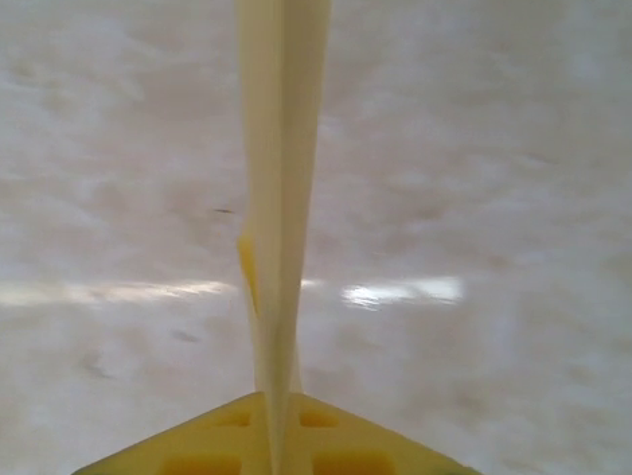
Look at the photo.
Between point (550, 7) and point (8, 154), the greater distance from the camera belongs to point (550, 7).
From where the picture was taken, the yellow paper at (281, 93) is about 33.0 cm away.
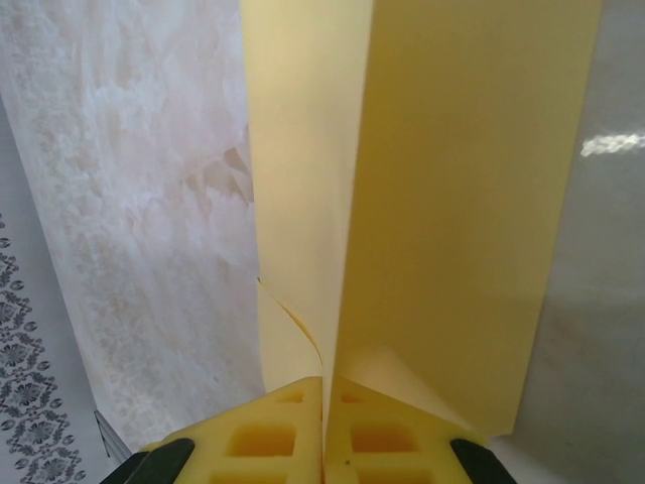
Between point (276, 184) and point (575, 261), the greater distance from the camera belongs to point (276, 184).
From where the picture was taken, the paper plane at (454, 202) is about 7.9 cm away.
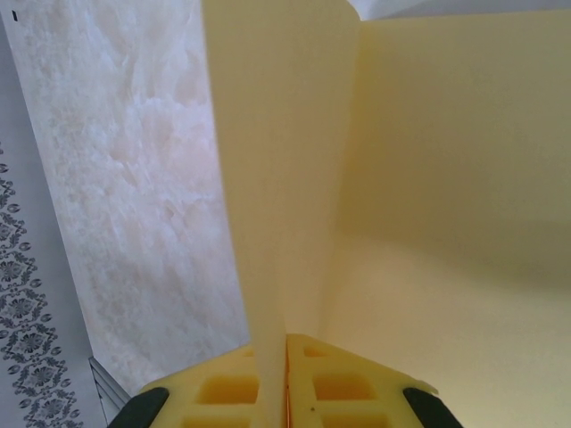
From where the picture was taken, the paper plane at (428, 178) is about 10.8 cm away.
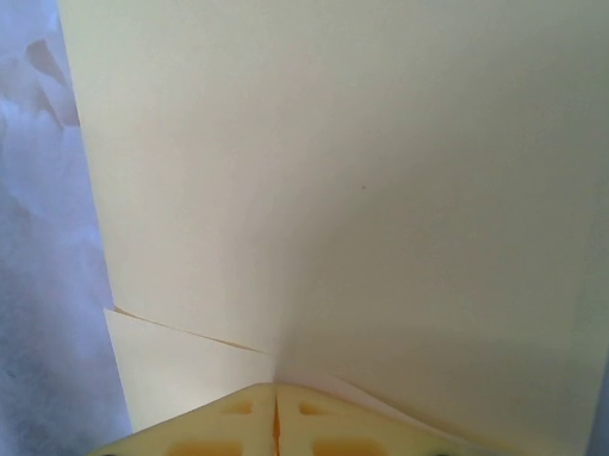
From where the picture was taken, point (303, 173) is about 7.6 cm away.
